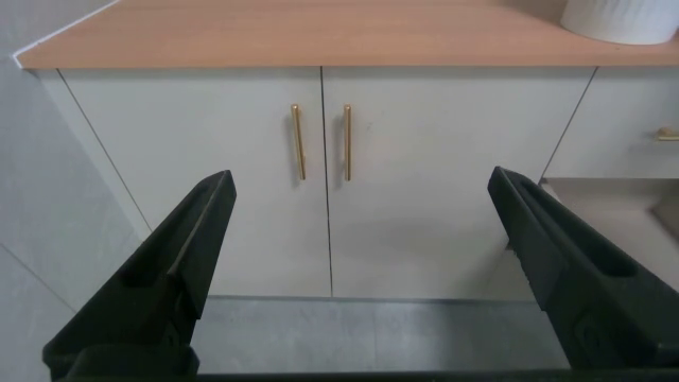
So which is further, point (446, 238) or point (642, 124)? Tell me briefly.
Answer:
Point (446, 238).
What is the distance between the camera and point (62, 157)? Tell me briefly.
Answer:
59.6 centimetres, roughly.
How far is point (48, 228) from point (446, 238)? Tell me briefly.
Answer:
Best guess: 78.3 centimetres.
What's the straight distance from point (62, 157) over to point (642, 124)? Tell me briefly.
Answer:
About 100.5 centimetres, straight-line.
